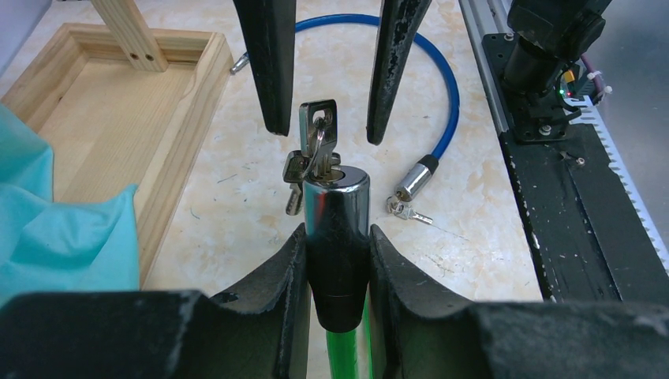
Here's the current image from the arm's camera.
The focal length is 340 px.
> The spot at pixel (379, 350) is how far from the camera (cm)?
9.8 centimetres
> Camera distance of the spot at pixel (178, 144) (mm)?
378 millimetres
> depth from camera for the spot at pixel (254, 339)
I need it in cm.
4.9 centimetres
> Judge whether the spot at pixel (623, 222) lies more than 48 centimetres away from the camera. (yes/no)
no
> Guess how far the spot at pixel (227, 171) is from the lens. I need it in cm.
40.9 centimetres
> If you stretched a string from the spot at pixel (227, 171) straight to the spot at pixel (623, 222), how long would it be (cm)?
44.1 centimetres
